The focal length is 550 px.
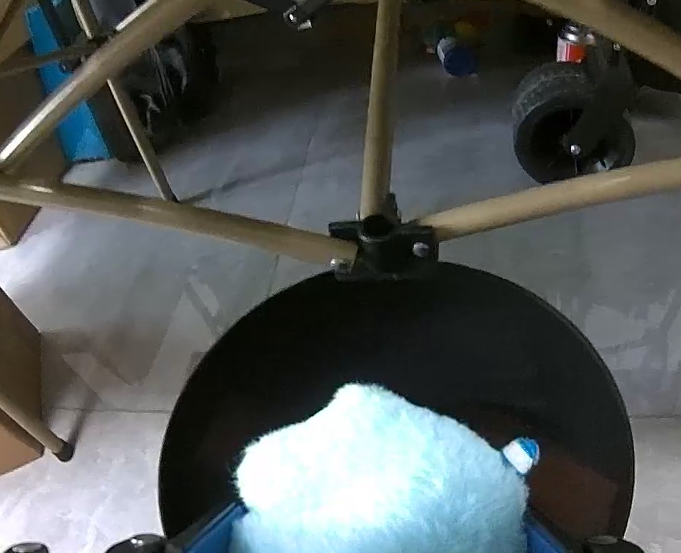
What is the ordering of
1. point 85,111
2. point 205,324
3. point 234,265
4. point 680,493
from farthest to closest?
point 85,111
point 234,265
point 205,324
point 680,493

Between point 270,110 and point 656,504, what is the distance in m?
0.897

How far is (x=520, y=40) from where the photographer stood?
3.467ft

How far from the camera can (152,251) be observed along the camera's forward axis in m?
0.786

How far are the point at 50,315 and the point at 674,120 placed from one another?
3.578 ft

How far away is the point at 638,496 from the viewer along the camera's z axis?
1.411ft

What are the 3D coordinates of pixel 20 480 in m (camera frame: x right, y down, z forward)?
(-0.405, 0.231, 0.560)

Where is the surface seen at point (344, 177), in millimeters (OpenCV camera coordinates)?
(5, -150, 818)

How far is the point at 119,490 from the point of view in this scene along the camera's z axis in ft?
1.742

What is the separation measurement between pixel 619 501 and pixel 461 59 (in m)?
0.941

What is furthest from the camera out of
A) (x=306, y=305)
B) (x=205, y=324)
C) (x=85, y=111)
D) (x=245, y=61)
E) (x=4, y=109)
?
(x=245, y=61)

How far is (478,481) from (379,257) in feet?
0.484

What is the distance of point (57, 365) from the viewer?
67.2 centimetres

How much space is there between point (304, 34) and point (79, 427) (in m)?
1.037

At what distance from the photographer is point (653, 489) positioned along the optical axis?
0.431 m

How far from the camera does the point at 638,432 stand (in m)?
0.474

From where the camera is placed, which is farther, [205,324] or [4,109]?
[4,109]

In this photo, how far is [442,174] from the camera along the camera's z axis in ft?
2.588

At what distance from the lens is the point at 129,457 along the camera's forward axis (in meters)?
0.557

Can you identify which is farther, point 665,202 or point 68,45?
point 68,45

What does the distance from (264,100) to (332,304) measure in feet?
2.724

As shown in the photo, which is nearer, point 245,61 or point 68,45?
point 68,45

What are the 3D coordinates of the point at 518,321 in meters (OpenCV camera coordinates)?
(0.095, 0.022, 0.280)
